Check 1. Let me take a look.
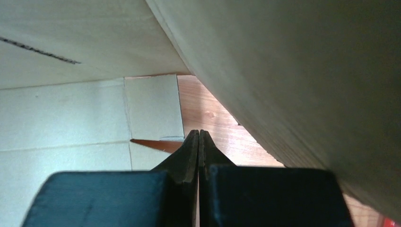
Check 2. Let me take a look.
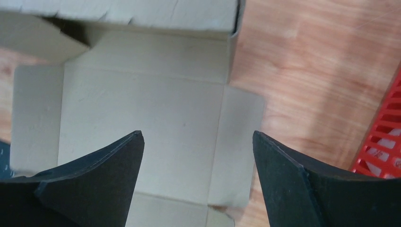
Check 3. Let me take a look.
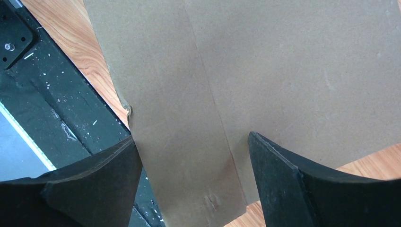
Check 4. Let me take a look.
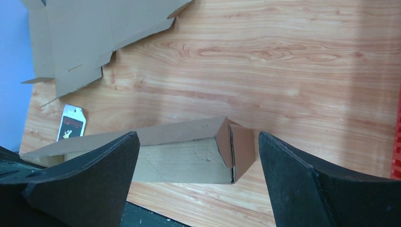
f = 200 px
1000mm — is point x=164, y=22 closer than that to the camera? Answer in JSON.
{"value": true}
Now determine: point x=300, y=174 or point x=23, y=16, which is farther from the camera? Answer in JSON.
{"value": "point x=23, y=16"}
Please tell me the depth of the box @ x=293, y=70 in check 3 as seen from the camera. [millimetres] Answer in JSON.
{"value_mm": 155}
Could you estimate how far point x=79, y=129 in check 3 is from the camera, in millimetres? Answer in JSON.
{"value_mm": 281}
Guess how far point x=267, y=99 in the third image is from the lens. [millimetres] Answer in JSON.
{"value_mm": 152}
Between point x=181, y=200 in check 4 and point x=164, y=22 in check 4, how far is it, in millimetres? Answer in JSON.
{"value_mm": 388}
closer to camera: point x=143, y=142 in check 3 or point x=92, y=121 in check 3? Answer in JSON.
{"value": "point x=143, y=142 in check 3"}
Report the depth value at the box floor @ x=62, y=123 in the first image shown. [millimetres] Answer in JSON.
{"value_mm": 211}
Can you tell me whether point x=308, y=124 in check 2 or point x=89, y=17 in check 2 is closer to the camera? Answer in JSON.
{"value": "point x=89, y=17 in check 2"}
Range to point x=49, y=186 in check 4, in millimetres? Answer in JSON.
{"value_mm": 61}
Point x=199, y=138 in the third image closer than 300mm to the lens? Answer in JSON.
{"value": true}
